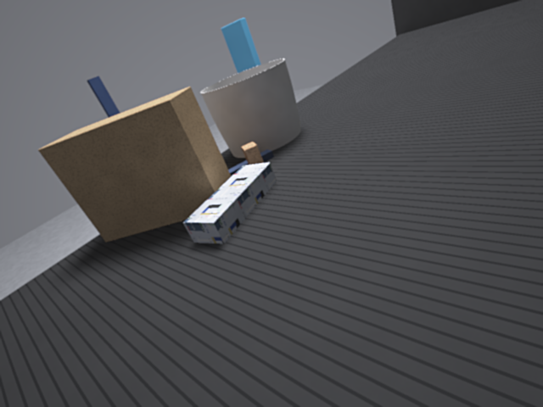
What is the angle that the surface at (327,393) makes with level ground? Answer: 0 degrees
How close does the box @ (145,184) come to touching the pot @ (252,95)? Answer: 10 centimeters
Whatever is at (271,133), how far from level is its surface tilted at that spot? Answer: 84 degrees
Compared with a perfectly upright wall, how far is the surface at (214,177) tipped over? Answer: 0 degrees
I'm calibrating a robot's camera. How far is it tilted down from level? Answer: 27 degrees
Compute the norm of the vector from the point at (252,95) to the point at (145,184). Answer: 25 centimeters
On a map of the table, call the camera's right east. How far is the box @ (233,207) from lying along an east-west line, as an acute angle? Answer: 62 degrees
